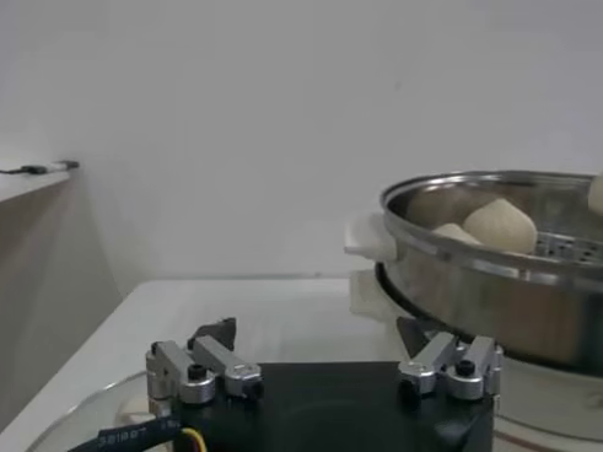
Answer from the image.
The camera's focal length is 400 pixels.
<question>Need the camera-distance difference: the spot at column 217, row 289 minus the steamer at column 490, row 296.
(A) 108.6 inches
(B) 16.9 inches
(C) 31.4 inches
(D) 58.4 inches</question>
<answer>B</answer>
<question>Need the camera-distance difference: the spot at column 359, row 219 minus the spot at column 586, row 264.
(A) 3.2 inches
(B) 13.2 inches
(C) 6.5 inches</question>
<answer>C</answer>
<question>Need the camera-distance difference: the spot at column 463, row 97 minus the spot at column 89, row 397.
(A) 7.0 inches
(B) 4.0 inches</question>
<answer>A</answer>
<question>Need the camera-distance difference: the spot at column 292, row 249 minus the spot at column 494, row 195.
(A) 33.8 inches
(B) 18.5 inches
(C) 61.6 inches
(D) 10.2 inches</question>
<answer>D</answer>
